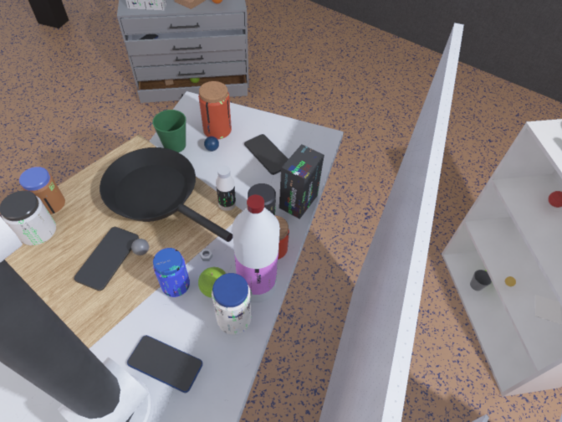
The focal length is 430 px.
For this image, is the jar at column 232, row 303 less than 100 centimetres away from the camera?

yep

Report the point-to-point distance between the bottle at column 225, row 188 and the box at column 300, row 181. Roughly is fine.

19 centimetres

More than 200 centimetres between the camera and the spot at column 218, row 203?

nope

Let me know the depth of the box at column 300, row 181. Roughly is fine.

100 centimetres

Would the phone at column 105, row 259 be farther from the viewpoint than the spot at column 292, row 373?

nope

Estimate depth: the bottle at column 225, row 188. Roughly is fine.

104 centimetres

